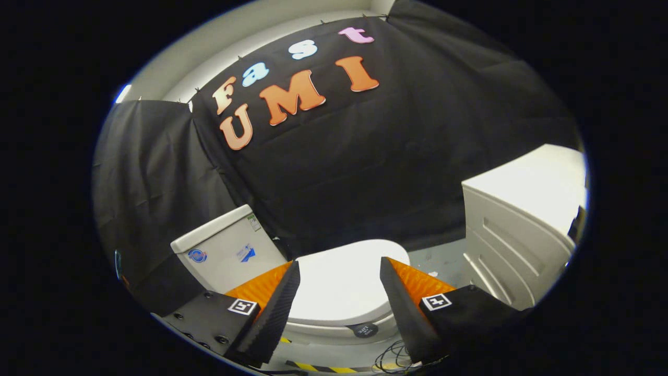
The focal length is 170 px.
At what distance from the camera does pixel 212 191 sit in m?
1.079

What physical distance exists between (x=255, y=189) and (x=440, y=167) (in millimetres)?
1277

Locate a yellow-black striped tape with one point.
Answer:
(323,368)

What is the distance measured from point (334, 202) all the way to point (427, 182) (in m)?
0.590

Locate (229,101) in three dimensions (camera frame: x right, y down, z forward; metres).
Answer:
(-0.875, -0.865, 0.954)

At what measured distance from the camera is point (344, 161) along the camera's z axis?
970 millimetres

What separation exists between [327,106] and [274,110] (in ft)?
1.191

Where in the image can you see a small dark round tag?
(364, 330)

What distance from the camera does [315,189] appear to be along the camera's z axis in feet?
3.505

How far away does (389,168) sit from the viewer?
0.932m

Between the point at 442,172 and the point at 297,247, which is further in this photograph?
the point at 297,247

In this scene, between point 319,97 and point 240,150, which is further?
point 240,150

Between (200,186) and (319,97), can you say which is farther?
(200,186)

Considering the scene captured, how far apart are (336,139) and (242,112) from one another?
76.9 cm

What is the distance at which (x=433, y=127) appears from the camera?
31.14 inches

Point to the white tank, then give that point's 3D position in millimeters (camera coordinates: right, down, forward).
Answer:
[227,250], at (-329, 190, 403)

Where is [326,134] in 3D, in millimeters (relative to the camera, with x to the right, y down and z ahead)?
(-69, -400, 937)

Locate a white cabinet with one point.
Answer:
(516,245)

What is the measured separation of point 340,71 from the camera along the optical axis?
77.0 centimetres

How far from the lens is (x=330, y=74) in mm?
790

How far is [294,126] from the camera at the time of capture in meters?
0.952
